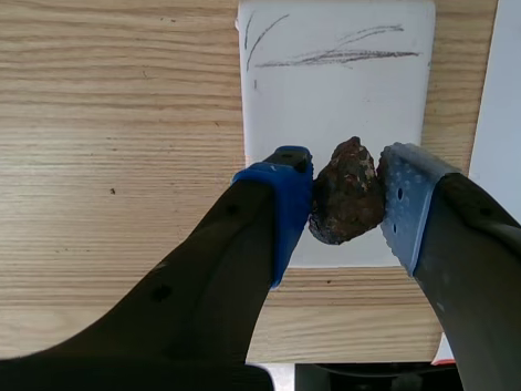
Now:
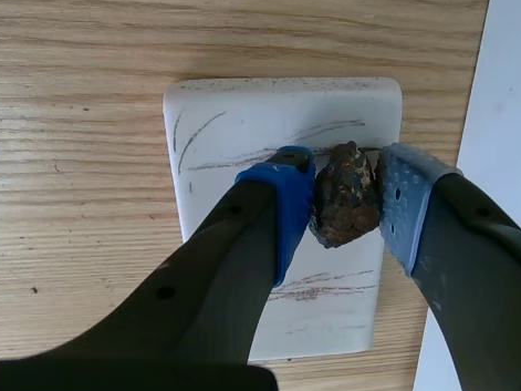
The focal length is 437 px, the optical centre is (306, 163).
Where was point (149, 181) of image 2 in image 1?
[219, 89]
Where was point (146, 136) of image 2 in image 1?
[220, 47]
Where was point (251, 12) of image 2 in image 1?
out of view
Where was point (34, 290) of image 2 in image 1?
[113, 191]
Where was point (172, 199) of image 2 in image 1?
[236, 107]
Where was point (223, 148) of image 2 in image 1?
[285, 48]
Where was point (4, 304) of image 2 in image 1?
[87, 203]
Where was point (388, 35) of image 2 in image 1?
out of view
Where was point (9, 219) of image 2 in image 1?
[100, 121]
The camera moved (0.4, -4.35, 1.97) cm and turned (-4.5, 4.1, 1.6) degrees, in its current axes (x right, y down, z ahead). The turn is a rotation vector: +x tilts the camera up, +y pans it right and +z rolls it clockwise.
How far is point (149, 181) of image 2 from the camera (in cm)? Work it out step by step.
Match in image 1: (219, 89)
Lens distortion: small
With the camera's turn undone = (219, 89) rotated by (4.5, -4.1, -1.6) degrees = (182, 55)
Parallax in y = 55 - 181 = -126 px
Pixels from centre = 55 - 163 = -108 px
Depth = (focal length * move down - pixels from centre * move ahead) / parallax = (437 * (-4.35) - (-108) * 1.97) / (-126) = (-1900.95 - (-212.76)) / (-126) = -1688.19 / (-126) = 13.4 cm
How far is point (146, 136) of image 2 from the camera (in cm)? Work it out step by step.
Match in image 1: (220, 47)
Lens distortion: small
With the camera's turn undone = (220, 47) rotated by (4.5, -4.1, -1.6) degrees = (181, 10)
Parallax in y = 10 - 136 = -126 px
Pixels from centre = 10 - 163 = -153 px
Depth = (focal length * move down - pixels from centre * move ahead) / parallax = (437 * (-4.35) - (-153) * 1.97) / (-126) = (-1900.95 - (-301.41)) / (-126) = -1599.54 / (-126) = 12.7 cm
